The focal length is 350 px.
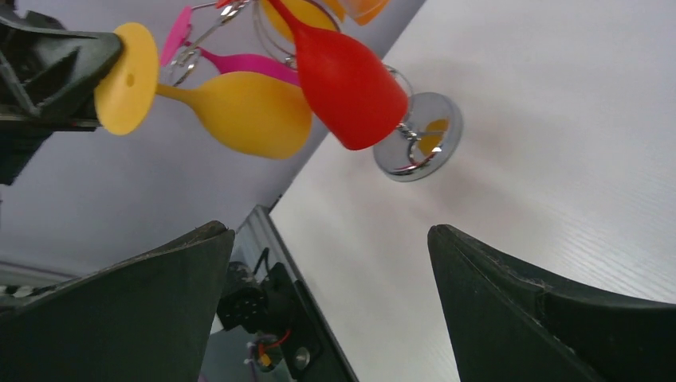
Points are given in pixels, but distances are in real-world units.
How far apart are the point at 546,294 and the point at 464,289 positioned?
0.129ft

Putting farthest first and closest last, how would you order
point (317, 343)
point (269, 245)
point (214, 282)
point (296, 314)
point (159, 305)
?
point (269, 245), point (296, 314), point (317, 343), point (214, 282), point (159, 305)

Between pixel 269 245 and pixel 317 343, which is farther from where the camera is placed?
pixel 269 245

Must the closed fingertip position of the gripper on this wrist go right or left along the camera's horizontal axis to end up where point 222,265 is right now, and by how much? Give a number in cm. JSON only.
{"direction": "left", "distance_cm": 4.4}

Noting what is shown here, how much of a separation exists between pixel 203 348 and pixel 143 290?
5.0 cm

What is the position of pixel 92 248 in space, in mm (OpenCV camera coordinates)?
(-485, 119, 678)

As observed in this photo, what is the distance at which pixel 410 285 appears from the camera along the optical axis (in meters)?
0.44

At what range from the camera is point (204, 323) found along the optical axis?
0.393 ft

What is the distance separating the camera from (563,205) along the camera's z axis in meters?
0.36

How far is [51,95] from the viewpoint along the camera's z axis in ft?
0.82

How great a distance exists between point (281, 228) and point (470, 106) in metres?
0.41

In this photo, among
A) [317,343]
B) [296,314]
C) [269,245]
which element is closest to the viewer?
[317,343]

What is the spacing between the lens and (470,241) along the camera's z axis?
0.12m

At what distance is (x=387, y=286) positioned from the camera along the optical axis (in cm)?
46.6

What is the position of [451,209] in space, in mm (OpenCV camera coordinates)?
(150, 27, 446)

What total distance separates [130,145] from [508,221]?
0.62 metres

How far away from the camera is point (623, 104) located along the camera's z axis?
357mm

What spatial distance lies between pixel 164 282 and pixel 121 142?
24.65 inches

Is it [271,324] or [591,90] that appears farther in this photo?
[271,324]

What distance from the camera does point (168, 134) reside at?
0.64 metres

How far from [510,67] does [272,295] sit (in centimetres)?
48.7

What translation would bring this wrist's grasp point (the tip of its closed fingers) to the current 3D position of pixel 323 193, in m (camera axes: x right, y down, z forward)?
(-0.021, -0.010, 0.495)

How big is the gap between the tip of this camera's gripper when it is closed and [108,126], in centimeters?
19.4

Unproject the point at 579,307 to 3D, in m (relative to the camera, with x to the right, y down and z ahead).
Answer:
(0.043, 0.021, 0.060)

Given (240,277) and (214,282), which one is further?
(240,277)

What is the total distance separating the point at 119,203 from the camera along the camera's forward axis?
2.157 ft

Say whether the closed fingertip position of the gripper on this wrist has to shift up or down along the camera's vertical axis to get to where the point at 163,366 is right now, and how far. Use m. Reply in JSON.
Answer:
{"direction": "down", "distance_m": 0.029}
